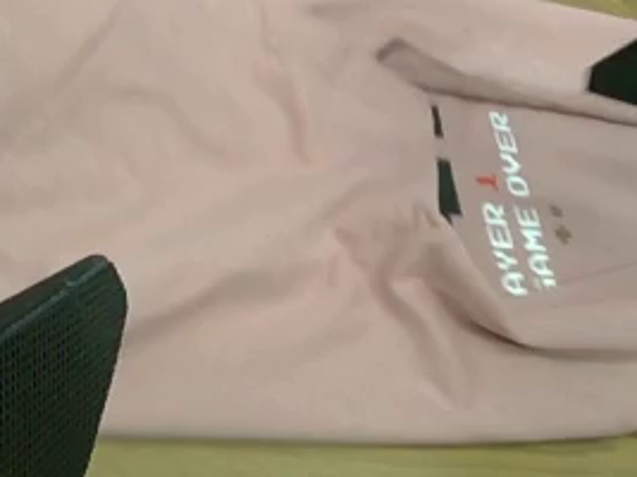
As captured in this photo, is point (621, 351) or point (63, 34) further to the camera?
point (621, 351)

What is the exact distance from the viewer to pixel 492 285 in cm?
46.9

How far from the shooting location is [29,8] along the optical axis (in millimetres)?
400

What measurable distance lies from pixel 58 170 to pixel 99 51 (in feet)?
0.185

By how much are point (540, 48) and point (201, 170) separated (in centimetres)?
25.4

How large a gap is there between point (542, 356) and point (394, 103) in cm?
15.4

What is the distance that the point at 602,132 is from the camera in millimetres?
554

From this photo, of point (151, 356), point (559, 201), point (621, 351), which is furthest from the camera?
point (559, 201)

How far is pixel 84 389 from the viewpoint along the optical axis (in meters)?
0.141

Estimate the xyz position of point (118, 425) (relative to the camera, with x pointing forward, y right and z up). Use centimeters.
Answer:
(36.6, -7.4, -6.9)

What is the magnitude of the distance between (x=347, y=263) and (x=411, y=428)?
3.10 inches

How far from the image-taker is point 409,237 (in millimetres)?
456

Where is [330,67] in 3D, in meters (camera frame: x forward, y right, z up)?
(0.480, 0.007, 0.088)

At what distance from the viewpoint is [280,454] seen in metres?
0.392

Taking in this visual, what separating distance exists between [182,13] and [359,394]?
0.195 m

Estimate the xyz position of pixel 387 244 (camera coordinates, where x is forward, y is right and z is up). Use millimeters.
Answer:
(448, 34, -2)

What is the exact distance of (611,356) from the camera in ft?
1.549

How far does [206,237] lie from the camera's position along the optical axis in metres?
0.411

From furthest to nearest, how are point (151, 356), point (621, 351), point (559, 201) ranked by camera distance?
point (559, 201) > point (621, 351) > point (151, 356)

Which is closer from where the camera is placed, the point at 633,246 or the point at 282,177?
the point at 282,177

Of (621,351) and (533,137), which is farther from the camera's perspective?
(533,137)

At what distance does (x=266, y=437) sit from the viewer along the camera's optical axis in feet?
1.274

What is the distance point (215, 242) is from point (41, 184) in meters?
0.075
